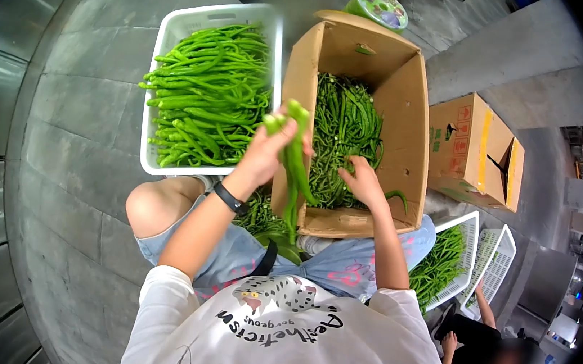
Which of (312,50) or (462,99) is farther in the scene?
(462,99)

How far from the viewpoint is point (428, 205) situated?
94.1cm

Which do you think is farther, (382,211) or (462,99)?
(462,99)

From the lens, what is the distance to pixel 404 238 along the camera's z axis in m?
0.533

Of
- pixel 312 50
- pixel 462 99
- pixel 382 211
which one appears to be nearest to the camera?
pixel 382 211

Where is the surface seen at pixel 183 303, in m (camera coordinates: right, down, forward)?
(-0.152, 0.175, 0.254)

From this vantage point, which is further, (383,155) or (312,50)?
(383,155)

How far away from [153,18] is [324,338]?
134.5 centimetres

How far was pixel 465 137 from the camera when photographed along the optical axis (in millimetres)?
535

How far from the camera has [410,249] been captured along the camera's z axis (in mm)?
510

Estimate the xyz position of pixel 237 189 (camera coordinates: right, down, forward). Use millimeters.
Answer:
(-79, 11, 319)

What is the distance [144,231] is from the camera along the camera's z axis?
309 millimetres

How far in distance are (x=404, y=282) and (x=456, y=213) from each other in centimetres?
88.8

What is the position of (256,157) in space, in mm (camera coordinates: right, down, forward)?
(-50, -34, 308)

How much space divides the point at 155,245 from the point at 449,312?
1.699 m

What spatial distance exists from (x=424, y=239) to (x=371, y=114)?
493mm

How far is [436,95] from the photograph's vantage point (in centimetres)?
73.8

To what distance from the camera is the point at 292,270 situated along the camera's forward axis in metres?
0.509

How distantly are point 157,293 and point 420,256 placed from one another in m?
0.612

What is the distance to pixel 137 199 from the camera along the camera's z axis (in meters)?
0.315

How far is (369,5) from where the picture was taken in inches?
24.10

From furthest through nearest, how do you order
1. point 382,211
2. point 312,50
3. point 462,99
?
point 462,99 > point 312,50 > point 382,211

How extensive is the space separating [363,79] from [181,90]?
66.7cm
